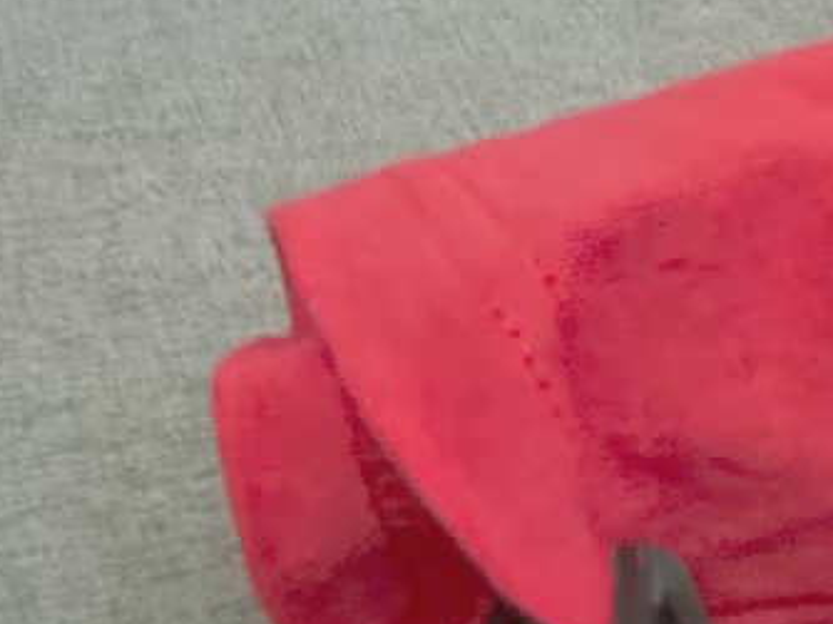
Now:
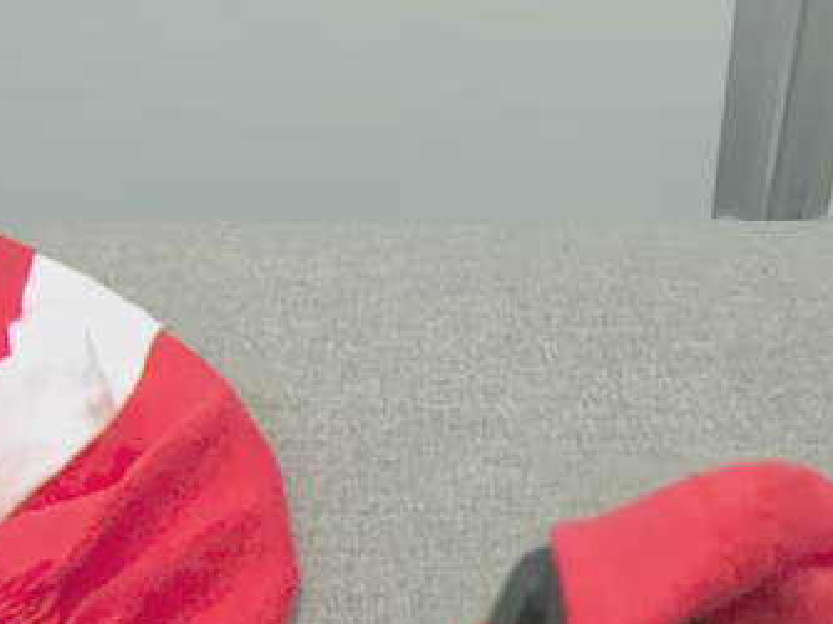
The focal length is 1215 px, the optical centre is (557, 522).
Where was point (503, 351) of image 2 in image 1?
out of view
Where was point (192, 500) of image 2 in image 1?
out of view
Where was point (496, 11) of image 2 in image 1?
out of view
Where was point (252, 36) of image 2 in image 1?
out of view
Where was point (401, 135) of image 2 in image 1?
out of view
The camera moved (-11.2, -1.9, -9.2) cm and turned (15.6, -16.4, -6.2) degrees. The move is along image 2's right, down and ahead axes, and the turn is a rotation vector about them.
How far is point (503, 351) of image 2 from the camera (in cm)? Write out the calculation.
Match in image 1: out of view, so can't triangulate
Estimated depth ≈ 34.4 cm
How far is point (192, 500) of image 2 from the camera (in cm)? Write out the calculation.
Match in image 1: out of view, so can't triangulate
Estimated depth ≈ 24.9 cm
